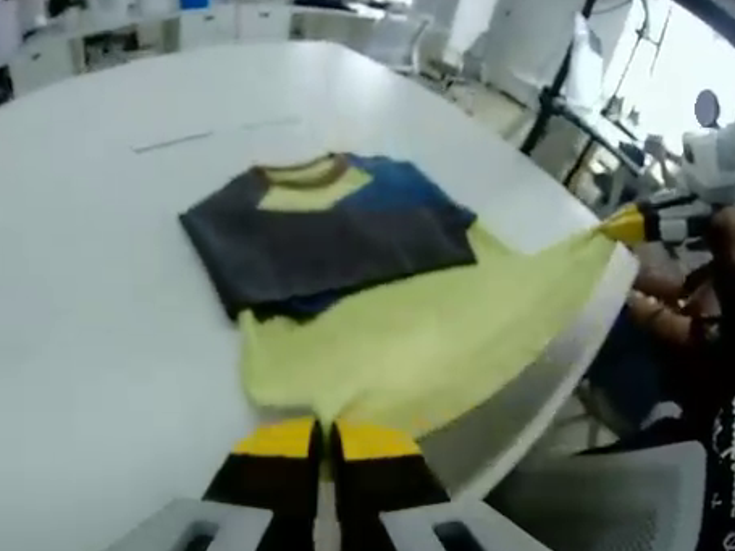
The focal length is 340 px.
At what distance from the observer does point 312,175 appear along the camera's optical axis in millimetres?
430

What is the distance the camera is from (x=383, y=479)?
76mm

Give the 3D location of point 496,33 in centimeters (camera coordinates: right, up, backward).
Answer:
(192.2, 331.2, -366.3)

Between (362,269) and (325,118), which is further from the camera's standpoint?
(325,118)

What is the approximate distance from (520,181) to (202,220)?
55.5 centimetres

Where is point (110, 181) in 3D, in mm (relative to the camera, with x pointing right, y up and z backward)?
(-330, 125, -345)

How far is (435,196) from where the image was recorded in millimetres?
458

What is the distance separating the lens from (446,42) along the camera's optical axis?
3.28m

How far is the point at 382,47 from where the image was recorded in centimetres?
219.5

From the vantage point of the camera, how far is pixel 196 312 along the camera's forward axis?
0.877 feet

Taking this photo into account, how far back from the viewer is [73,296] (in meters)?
0.24

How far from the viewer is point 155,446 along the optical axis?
7.37 inches

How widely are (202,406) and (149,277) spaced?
0.458 feet

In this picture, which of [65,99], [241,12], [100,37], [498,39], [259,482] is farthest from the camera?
[498,39]

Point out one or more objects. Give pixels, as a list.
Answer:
- round white counter [2,299]
- soft knit garment [390,332]

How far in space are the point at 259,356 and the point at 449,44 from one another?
4459mm

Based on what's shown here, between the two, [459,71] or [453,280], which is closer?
[453,280]

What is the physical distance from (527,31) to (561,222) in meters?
4.61
